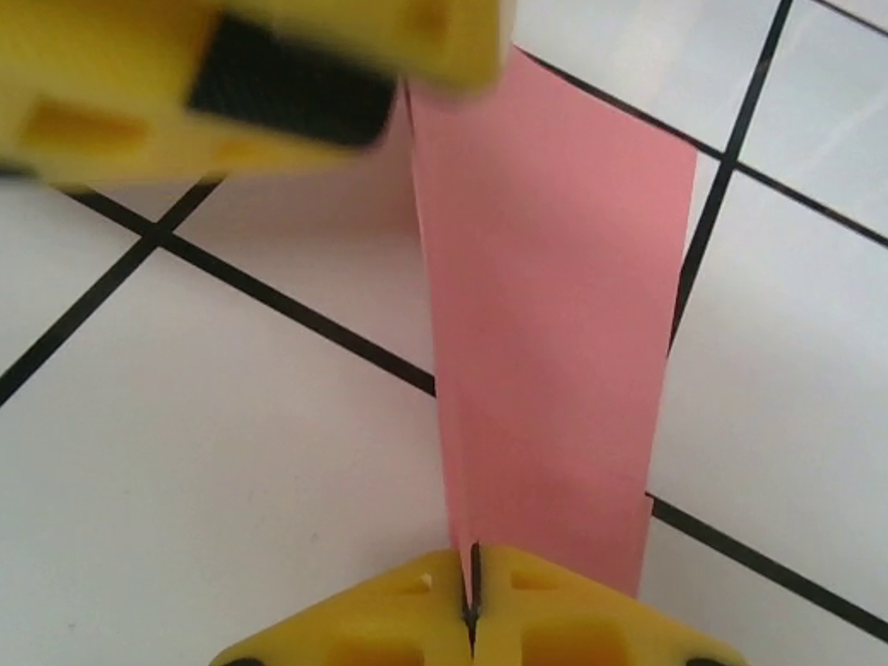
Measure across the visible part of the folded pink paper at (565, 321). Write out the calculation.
Physical size: about 5.2 cm
Edges: (432, 303), (669, 336)
Apparent size = sqrt((669 - 432)^2 + (336 - 303)^2) = 239 px
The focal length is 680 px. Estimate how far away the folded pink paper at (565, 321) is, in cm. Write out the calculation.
Distance from the camera = focal length * physical size / apparent size = 680 * 5.2 / 239 = 14.8 cm
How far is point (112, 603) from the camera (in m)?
0.100
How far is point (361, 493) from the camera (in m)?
0.116
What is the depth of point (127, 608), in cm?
10.0
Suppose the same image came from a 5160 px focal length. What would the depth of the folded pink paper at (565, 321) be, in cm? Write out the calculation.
Distance from the camera = focal length * physical size / apparent size = 5160 * 5.2 / 239 = 112.3 cm
